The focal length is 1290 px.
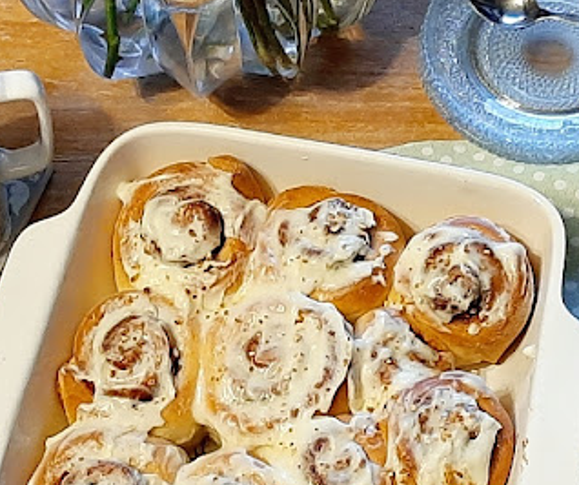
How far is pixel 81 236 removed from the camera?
2.32 ft

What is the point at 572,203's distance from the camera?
0.79 m

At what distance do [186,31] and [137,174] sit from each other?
102 mm

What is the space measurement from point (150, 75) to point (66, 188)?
0.10 metres

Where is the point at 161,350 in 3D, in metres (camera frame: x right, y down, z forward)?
(-0.07, 0.06, 0.68)

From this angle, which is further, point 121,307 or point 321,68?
point 321,68

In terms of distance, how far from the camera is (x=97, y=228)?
28.5 inches

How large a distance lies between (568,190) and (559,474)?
8.6 inches

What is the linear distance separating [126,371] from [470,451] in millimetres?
179

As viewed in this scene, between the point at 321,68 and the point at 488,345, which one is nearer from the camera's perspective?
the point at 488,345

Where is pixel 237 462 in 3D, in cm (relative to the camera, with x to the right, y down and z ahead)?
(-3, 11, 65)

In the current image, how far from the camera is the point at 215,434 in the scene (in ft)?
2.26

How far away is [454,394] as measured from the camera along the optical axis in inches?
25.8

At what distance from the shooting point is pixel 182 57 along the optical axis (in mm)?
801

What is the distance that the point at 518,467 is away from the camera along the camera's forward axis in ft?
2.10

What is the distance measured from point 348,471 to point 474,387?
3.1 inches

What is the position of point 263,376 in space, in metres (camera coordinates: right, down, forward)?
(-0.01, 0.07, 0.67)

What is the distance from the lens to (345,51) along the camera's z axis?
0.86 meters

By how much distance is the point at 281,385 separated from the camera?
67 cm

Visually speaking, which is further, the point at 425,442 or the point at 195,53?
the point at 195,53

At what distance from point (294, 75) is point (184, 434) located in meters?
0.26
